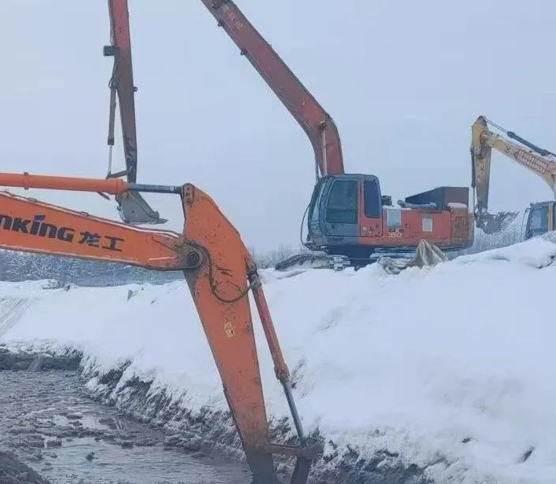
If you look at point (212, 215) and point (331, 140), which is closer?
point (212, 215)

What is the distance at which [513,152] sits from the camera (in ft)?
91.9

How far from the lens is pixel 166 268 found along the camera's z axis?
8.35 metres

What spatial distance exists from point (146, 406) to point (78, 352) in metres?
10.8

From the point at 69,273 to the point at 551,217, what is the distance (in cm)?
4230

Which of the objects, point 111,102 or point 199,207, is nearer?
point 199,207

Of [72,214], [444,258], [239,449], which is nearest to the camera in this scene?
[72,214]

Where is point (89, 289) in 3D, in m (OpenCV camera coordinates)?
(-7.21, 1.82, 36.16)

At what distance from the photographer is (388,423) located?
1036 centimetres

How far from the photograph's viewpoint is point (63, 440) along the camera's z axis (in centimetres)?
1422

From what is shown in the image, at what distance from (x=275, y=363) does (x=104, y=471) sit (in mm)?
4524

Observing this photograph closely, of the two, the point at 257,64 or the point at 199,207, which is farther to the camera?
the point at 257,64

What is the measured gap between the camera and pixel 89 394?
2027 cm

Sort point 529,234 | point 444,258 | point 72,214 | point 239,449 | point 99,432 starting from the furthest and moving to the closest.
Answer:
1. point 529,234
2. point 444,258
3. point 99,432
4. point 239,449
5. point 72,214

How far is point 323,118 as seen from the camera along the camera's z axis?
1891 centimetres

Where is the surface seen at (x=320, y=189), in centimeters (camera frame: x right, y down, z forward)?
(85, -104, 1888)

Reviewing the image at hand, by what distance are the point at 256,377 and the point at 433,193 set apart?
13114 mm

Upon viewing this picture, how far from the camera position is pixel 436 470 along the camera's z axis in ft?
31.0

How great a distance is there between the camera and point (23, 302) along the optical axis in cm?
3917

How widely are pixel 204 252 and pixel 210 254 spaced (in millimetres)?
53

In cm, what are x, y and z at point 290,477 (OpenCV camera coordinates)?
(13, 268, 1100)

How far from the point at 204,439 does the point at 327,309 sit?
266 centimetres

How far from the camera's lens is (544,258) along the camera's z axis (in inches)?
505
